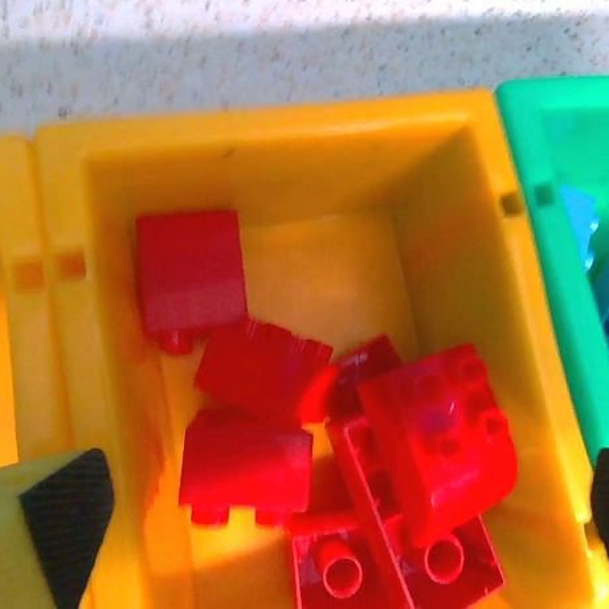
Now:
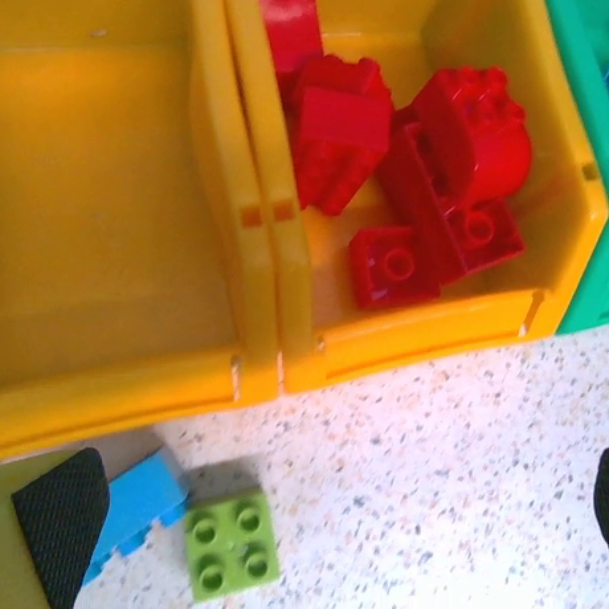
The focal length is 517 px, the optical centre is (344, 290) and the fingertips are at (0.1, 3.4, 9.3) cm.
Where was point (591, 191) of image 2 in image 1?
[596, 567]
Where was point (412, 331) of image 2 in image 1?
out of view
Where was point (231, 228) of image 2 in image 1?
out of view
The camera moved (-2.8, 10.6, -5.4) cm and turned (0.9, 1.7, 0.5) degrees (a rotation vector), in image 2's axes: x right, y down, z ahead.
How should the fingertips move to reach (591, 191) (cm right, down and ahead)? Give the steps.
In image 1: (596, 567)
Lens distortion: small
Corrected for the turn = (596, 567) rotated by (-0.9, -1.7, -0.5) degrees = (582, 571)
Shift in y = 571 - 191 = 380 px
Pixels from centre = 571 - 290 = 281 px
Depth = (focal length * move down - pixels from centre * move ahead) / shift = (517 * 10.6 - 281 * (-5.4)) / 380 = (5480.2 - (-1517.4)) / 380 = 6997.6 / 380 = 18.4 cm
Right of the camera = (x - centre x) * depth / focal length = (591 - 344) * 18.4 / 517 = 8.8 cm
Down from the camera = (y - centre y) * depth / focal length = (191 - 290) * 18.4 / 517 = -3.5 cm
Offset = (right, down, depth) - fingertips = (8.8, -3.5, 18.4) - (0.1, 3.4, 9.3) = (8.7, -6.9, 9.1) cm
Is that point where the fingertips would close? no
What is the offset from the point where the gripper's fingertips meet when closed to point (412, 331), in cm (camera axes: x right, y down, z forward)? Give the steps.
In image 1: out of view, so can't triangulate
Depth ~ 19.7 cm
Right of the camera = (x - centre x) * depth / focal length = (412 - 344) * 19.7 / 517 = 2.6 cm
Down from the camera = (y - centre y) * depth / focal length = (331 - 290) * 19.7 / 517 = 1.6 cm
Offset = (right, down, depth) - fingertips = (2.6, 1.6, 19.7) - (0.1, 3.4, 9.3) = (2.5, -1.8, 10.4) cm
Is that point where the fingertips would close? no
